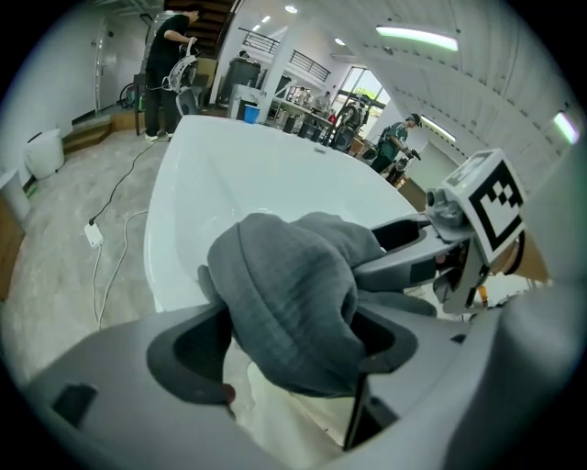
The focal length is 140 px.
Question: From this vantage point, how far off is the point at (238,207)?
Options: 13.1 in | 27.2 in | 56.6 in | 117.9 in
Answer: 27.2 in

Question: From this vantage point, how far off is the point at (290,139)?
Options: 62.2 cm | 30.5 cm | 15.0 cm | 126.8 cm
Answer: 62.2 cm

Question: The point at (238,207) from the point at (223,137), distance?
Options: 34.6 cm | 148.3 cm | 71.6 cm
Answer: 34.6 cm

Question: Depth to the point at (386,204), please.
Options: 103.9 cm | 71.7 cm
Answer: 103.9 cm

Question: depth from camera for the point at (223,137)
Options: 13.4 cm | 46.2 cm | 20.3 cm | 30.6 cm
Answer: 46.2 cm

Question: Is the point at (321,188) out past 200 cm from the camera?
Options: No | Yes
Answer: No

